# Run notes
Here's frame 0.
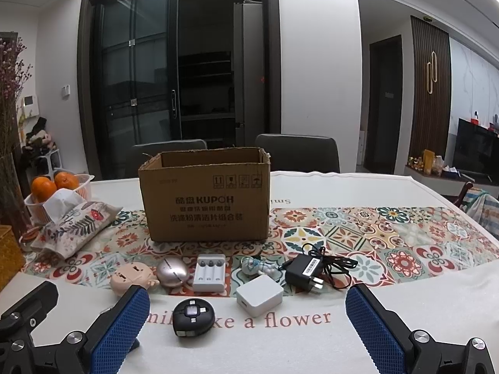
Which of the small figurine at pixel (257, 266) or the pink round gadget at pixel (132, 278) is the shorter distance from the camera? pink round gadget
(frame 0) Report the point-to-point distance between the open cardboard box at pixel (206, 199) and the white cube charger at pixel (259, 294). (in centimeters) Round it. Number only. 18
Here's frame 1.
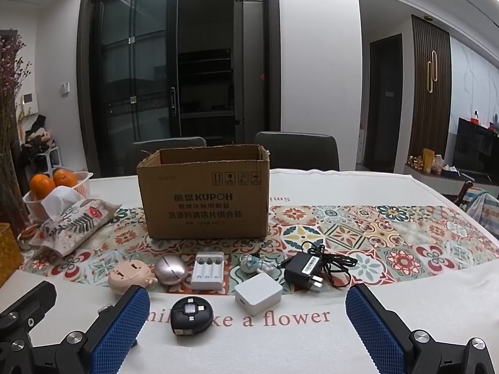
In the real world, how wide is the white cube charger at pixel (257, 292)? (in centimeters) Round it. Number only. 6
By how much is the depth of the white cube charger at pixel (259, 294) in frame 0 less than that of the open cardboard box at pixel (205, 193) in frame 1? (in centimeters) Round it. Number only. 9
